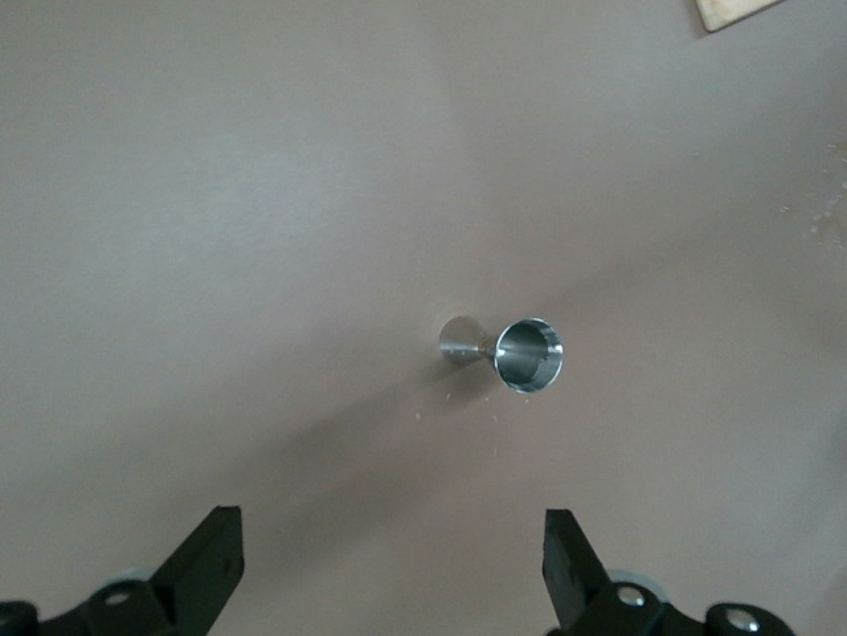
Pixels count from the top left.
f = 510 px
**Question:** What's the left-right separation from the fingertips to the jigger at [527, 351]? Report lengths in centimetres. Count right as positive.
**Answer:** +7.6

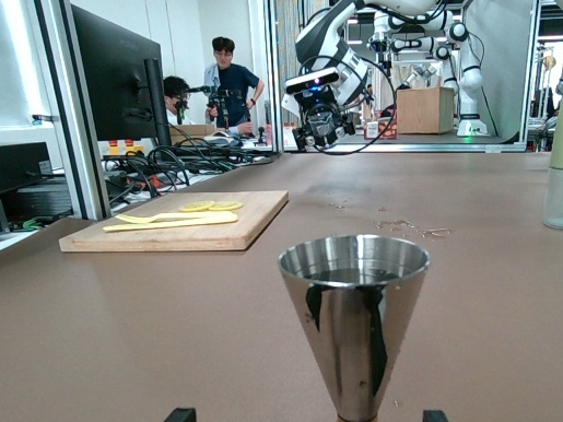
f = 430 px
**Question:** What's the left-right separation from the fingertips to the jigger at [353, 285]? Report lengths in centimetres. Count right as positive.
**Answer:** +1.5

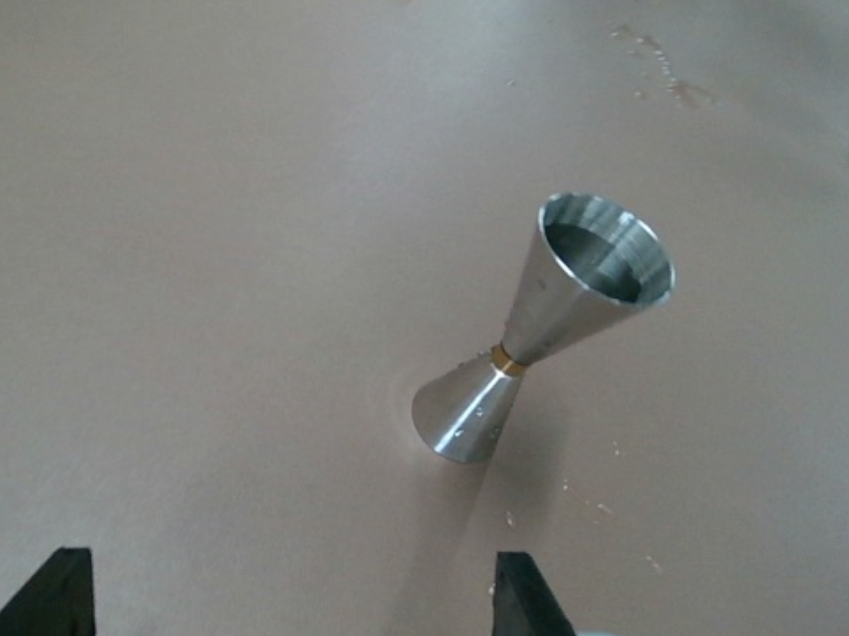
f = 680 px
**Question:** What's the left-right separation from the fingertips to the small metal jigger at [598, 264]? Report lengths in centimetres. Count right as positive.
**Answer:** +9.8

